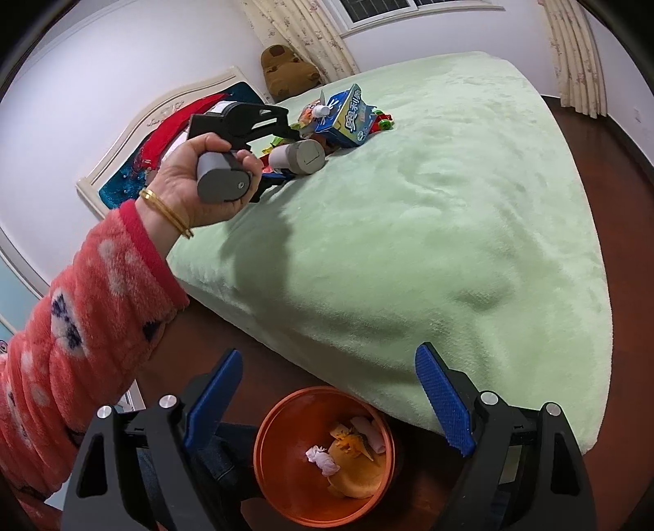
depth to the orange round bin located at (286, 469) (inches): 15
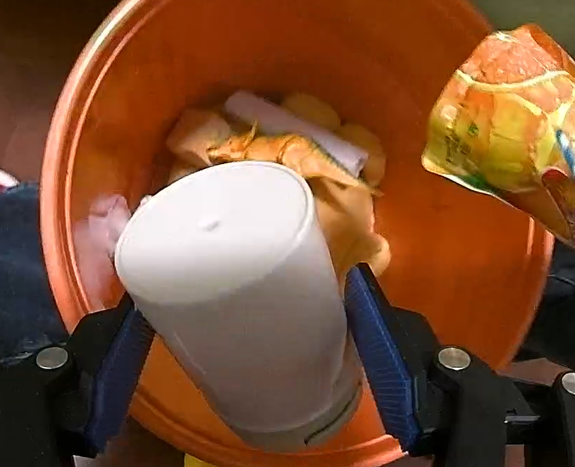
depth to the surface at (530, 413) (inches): 3
